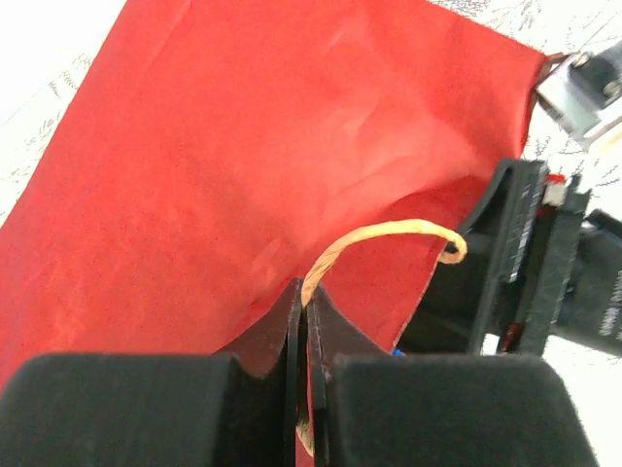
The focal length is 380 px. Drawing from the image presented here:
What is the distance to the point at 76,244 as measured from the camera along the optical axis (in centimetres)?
25.8

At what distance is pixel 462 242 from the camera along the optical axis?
0.165 m

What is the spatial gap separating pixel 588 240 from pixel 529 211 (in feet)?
0.119

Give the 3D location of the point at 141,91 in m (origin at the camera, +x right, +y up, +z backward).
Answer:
(-0.119, 0.102, -0.259)

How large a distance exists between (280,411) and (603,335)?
0.564ft

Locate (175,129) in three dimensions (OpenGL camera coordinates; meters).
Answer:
(-0.094, 0.075, -0.257)

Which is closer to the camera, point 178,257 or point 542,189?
point 542,189

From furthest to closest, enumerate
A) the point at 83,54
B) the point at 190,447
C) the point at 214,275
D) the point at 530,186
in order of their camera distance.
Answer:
the point at 83,54 → the point at 214,275 → the point at 530,186 → the point at 190,447

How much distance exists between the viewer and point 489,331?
170mm

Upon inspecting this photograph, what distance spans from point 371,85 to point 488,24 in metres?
0.146

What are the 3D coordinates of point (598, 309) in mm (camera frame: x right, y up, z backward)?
(122, -30, -160)

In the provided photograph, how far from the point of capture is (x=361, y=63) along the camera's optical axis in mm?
246

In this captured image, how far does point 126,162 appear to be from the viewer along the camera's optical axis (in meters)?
0.259

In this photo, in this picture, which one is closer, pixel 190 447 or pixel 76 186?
pixel 190 447

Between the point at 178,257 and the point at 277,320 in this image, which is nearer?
the point at 277,320

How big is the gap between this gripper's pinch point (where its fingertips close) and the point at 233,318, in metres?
0.117

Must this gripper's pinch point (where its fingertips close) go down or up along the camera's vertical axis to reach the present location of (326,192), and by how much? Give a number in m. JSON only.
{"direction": "up", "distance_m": 0.049}

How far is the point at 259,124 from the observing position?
252 millimetres

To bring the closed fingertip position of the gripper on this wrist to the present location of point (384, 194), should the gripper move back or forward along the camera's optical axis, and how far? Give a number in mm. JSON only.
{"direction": "forward", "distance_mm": 86}

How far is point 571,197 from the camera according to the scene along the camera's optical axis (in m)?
0.154

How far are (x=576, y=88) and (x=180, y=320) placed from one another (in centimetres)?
25.5

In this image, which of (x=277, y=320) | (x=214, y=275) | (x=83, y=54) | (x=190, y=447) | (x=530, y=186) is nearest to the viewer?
(x=190, y=447)

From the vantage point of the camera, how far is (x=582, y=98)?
0.171m

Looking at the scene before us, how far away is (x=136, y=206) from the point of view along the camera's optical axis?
0.257 m

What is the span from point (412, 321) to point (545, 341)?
5.8 centimetres

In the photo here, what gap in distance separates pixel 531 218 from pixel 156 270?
22.1cm

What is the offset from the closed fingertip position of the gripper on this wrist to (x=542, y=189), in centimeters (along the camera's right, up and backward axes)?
(9.8, 3.9, -0.5)
